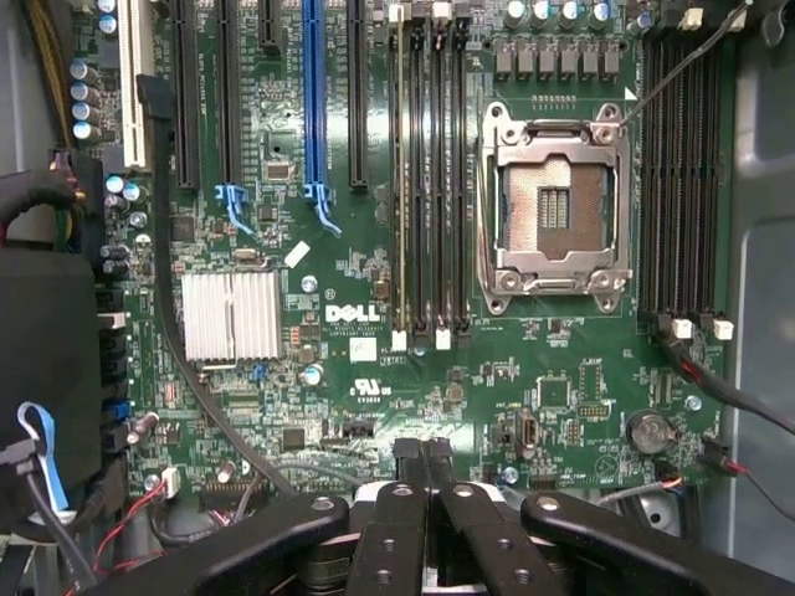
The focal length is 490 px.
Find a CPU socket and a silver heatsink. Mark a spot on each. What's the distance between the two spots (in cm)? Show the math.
CPU socket: at (553, 176), depth ≈ 23.9 cm
Silver heatsink: at (230, 309), depth ≈ 23.5 cm
Offset across the image ≈ 17.0 cm
Depth offset = 23.9 − 23.5 = 0.4 cm
Distance = √(offset across the image² + depth offset²) = √(17.0² + 0.4²) = 17.0 cm
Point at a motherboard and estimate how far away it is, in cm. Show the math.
Position in the image: (431, 239)
Edges: (108, 246), (726, 246)
Size in the image = 726 − 108 = 618 px
Actual size ≈ 30.5 cm
Distance from the camera = focal length × actual size / size in the image = 490 × 30.5 / 618 = 24.2 cm
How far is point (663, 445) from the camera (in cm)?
24.7
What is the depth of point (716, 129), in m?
0.24
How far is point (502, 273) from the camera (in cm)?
23.8
